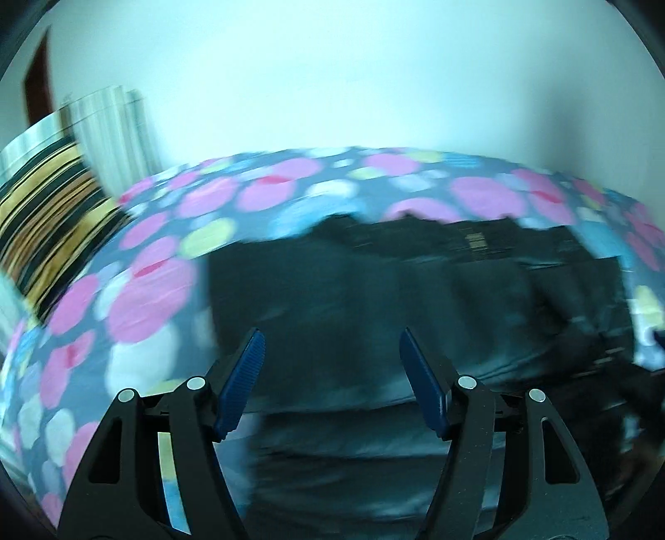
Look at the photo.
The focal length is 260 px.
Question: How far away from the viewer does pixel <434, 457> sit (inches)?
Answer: approx. 4.8 inches

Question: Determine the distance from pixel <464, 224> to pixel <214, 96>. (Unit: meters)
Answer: approx. 0.756 meters

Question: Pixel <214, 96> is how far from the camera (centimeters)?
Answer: approx. 58.4 centimeters

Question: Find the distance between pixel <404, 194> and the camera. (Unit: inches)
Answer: approx. 16.4 inches

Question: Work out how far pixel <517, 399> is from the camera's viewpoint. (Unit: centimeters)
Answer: approx. 6.3 centimeters

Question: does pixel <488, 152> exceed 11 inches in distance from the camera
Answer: yes

